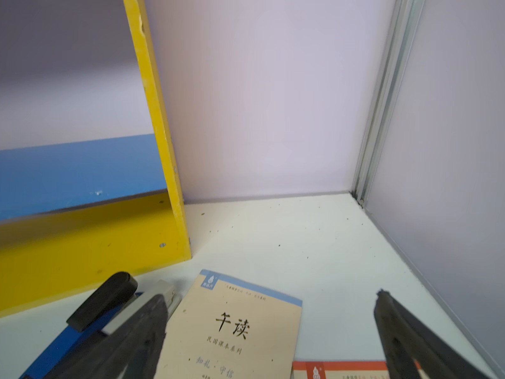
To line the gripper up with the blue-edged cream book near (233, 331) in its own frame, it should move 4 cm to the left and 17 cm down.
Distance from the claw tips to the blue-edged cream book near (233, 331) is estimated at 20 cm.
